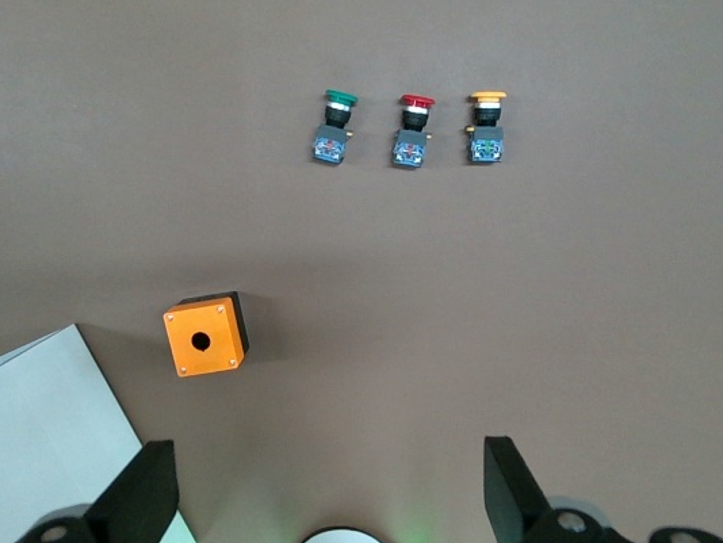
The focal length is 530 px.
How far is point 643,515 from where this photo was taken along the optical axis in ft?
2.351

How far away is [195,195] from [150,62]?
16.0cm

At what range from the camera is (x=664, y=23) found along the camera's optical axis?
0.582 m

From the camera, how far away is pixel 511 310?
656mm

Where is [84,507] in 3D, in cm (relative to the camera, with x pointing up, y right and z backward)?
(-24.0, -28.3, -53.8)

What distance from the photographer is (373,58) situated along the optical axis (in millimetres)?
595

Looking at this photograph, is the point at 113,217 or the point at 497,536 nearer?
the point at 497,536

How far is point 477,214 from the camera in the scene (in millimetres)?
631

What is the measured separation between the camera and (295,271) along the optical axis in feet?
2.129

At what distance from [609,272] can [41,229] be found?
70.4cm

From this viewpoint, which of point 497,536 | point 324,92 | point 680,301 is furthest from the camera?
point 680,301

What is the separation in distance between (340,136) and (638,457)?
57.2cm

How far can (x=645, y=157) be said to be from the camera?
614 mm

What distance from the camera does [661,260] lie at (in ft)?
2.102

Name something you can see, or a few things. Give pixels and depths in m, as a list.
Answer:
- orange box [205,336]: 0.612 m
- brown desk [634,308]: 0.654 m
- red button [410,132]: 0.587 m
- yellow button [485,126]: 0.589 m
- green button [331,129]: 0.588 m
- white cabinet [31,451]: 0.504 m

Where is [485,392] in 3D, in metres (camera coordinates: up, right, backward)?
(-0.156, 0.160, -0.680)

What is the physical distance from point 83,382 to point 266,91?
16.07 inches

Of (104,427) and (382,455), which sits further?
(382,455)
